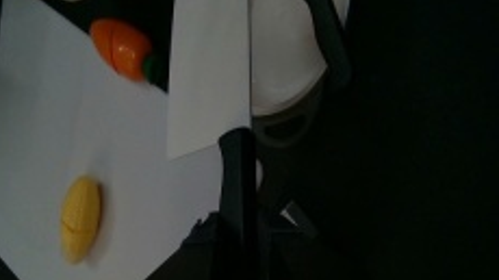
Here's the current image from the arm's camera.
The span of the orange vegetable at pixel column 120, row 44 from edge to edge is 38 millimeters.
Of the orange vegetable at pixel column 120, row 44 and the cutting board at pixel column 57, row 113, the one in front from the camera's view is the orange vegetable.
